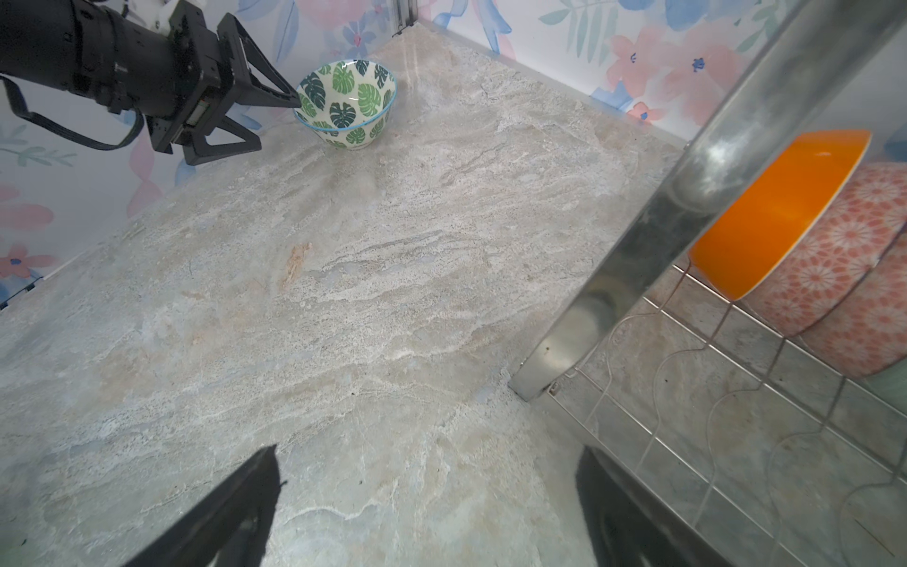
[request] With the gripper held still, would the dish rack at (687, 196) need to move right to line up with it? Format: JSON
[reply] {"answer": false}
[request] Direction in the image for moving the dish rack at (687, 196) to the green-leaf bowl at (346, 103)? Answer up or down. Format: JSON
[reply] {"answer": "up"}
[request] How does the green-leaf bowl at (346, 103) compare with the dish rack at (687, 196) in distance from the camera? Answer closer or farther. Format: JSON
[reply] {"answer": "farther"}
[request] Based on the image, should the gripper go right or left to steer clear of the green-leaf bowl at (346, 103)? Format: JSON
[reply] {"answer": "right"}
